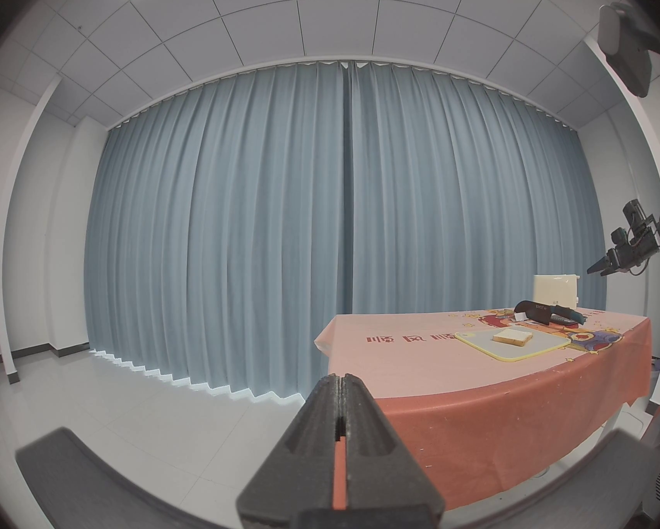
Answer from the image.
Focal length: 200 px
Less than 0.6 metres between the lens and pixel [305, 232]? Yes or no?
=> No.
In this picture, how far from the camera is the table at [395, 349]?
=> 0.39 metres.
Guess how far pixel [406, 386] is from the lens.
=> 0.24 metres.
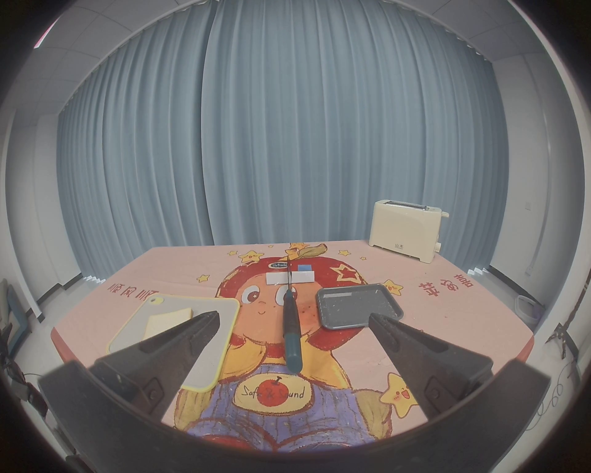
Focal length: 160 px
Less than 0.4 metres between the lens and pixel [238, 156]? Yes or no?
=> No.
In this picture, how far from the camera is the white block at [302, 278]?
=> 0.38 metres.
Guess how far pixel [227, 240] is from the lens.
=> 1.13 metres.
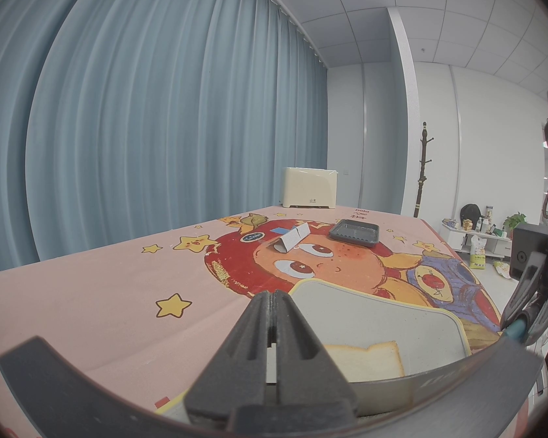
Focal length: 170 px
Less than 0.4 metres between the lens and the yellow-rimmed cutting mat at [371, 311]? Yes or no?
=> Yes.
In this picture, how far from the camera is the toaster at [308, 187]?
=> 0.66 metres.
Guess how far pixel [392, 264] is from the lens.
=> 0.25 metres.
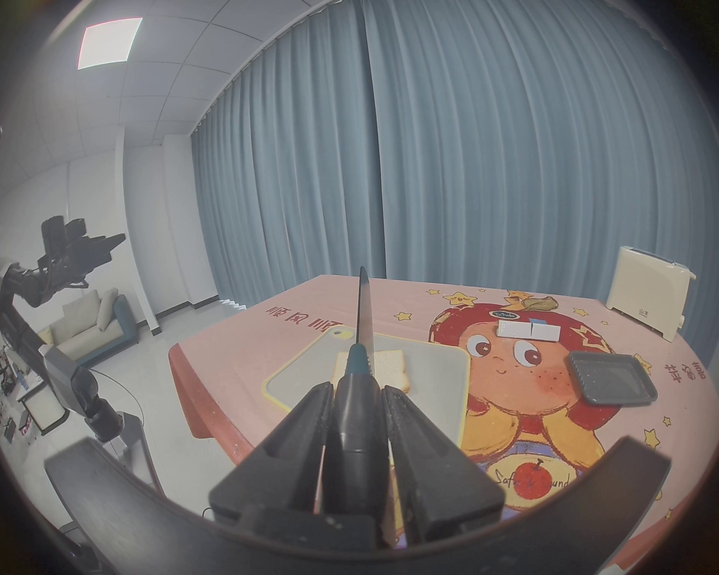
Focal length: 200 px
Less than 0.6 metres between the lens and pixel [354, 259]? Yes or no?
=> No.
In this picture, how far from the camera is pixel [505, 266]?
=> 0.85 metres.
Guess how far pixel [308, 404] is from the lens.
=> 0.07 metres.
